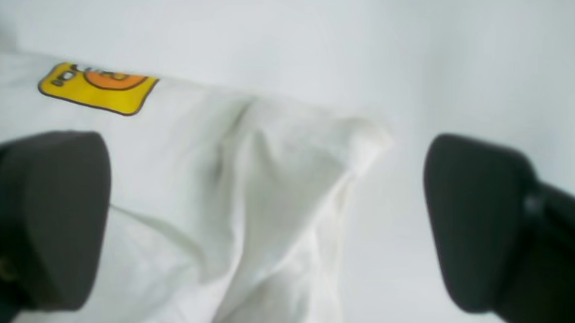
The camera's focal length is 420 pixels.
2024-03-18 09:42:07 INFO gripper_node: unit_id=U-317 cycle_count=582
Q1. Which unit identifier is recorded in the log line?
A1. U-317

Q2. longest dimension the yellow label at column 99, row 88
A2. around 79 mm

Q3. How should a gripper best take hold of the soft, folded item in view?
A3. Pinch a raised fold gently.

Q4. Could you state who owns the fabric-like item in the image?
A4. The photo does not indicate who owns the item.

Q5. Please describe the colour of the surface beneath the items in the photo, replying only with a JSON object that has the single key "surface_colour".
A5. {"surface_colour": "white"}

